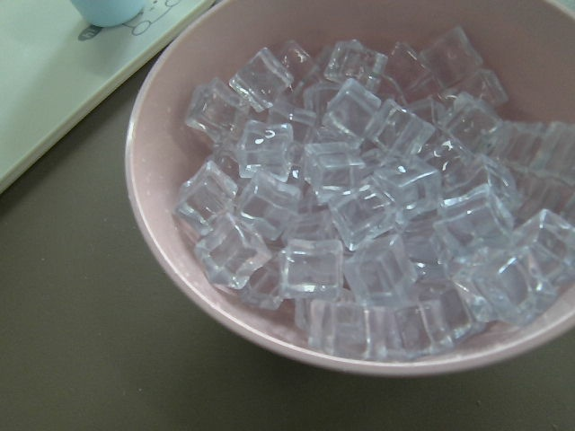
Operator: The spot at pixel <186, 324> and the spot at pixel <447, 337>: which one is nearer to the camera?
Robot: the spot at pixel <447, 337>
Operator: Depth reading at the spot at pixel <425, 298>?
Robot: roughly 16.7 cm
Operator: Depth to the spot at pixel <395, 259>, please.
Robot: roughly 17.6 cm
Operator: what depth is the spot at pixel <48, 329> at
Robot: roughly 23.8 cm
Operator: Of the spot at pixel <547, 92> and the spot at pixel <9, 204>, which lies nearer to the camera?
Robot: the spot at pixel <547, 92>
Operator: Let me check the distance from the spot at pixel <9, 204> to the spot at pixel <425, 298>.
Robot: roughly 27.4 cm
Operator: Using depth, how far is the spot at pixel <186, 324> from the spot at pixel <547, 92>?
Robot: roughly 22.0 cm
